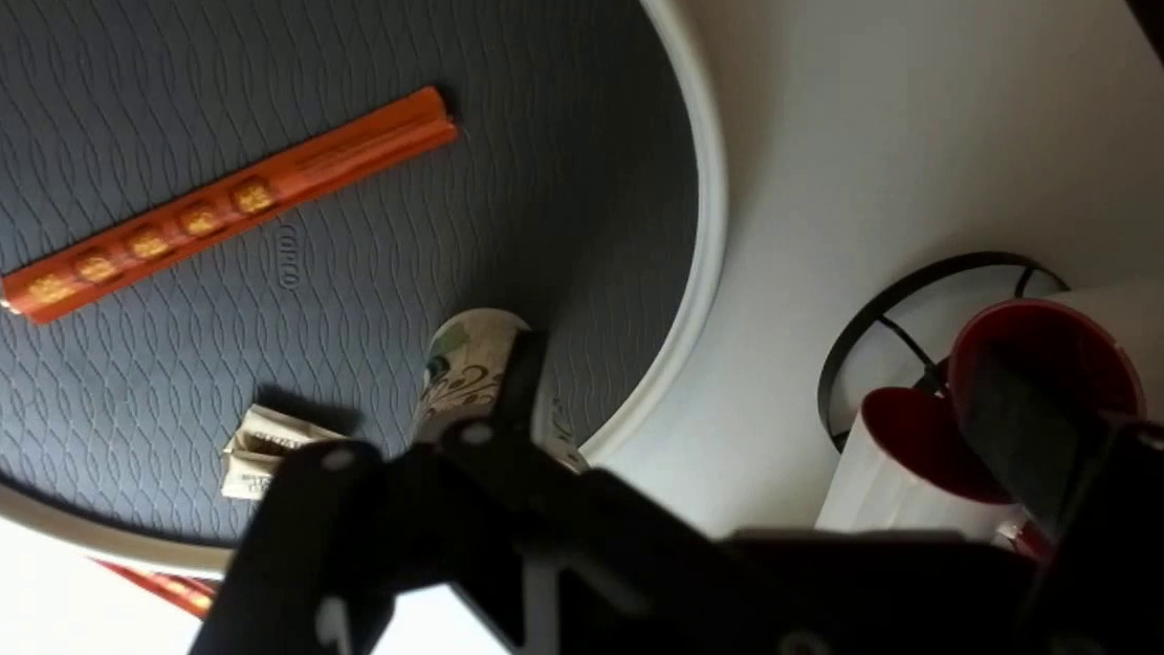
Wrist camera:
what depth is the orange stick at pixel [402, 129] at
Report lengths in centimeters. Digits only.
35.5
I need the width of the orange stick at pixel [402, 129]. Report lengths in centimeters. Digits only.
2.5
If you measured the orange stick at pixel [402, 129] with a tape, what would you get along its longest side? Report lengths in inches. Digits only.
8.9
